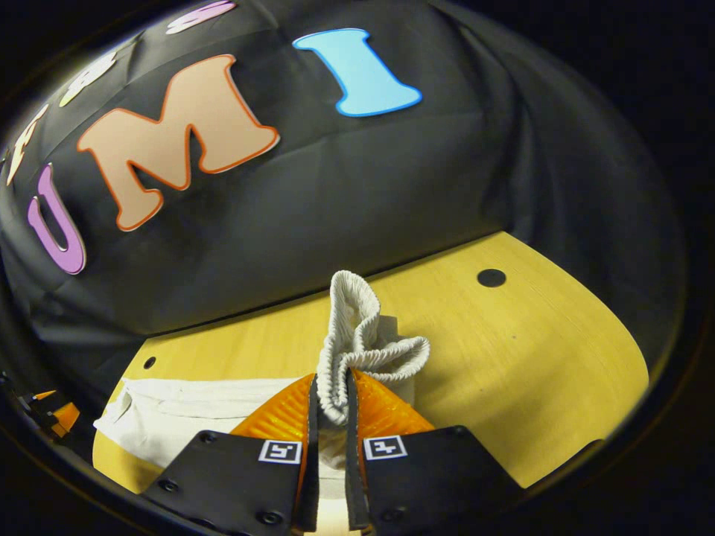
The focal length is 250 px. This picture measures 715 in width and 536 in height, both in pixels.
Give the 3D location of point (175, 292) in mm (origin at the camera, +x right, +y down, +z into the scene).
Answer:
(-409, 63, 425)

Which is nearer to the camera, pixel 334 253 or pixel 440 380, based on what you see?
pixel 440 380

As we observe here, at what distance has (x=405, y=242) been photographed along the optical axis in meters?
0.477

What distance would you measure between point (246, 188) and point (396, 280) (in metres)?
0.346

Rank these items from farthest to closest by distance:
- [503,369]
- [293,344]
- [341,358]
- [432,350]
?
[293,344]
[432,350]
[503,369]
[341,358]

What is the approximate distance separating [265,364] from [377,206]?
1.232 ft

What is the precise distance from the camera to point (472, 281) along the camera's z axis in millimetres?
397

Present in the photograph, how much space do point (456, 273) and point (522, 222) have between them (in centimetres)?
31.5

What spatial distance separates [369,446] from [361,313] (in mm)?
137

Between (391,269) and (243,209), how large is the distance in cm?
32.7

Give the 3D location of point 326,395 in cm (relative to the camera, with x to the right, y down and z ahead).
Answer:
(-1.4, 7.6, 10.9)

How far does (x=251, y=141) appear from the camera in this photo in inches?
13.18

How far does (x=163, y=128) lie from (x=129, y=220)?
221mm

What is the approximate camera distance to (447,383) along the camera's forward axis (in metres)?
0.234

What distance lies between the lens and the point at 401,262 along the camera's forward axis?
499 millimetres

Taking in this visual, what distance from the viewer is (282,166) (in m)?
0.371

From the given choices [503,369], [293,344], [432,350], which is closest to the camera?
[503,369]

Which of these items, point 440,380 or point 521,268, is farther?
point 521,268

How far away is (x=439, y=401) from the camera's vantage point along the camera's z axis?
0.708 feet

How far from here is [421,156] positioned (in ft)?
1.306

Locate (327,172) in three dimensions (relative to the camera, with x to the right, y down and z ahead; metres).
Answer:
(-0.049, -0.192, 0.390)

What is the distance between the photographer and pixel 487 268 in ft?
1.371
